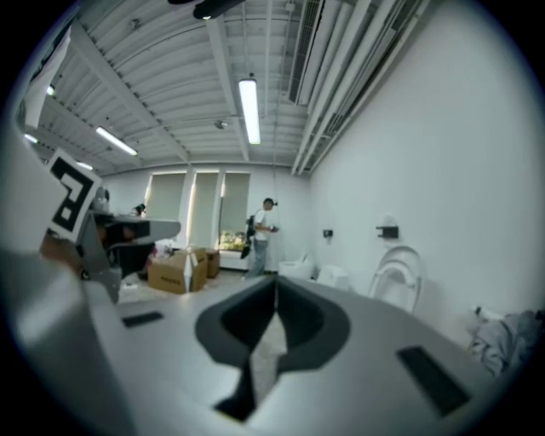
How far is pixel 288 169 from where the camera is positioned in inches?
125.66

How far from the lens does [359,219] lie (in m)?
1.28

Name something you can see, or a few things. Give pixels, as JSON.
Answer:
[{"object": "person", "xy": [260, 226]}]

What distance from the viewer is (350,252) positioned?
1.39 meters

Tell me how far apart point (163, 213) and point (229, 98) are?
3282 mm

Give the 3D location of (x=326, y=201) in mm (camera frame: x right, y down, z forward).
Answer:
(887, -234, 2196)

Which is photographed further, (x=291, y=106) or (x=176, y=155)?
(x=176, y=155)

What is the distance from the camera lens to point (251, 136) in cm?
189.2

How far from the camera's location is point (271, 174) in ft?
10.33

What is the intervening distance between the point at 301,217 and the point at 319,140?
1732mm

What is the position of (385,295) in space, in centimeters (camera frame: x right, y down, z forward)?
(69.6, 51.9, 59.4)

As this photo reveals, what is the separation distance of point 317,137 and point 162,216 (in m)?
4.08

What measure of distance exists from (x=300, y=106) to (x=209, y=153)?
2431mm

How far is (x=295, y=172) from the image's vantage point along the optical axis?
10.406ft

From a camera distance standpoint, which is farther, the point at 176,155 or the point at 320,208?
the point at 176,155

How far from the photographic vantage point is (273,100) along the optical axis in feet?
4.90

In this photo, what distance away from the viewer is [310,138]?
2032mm
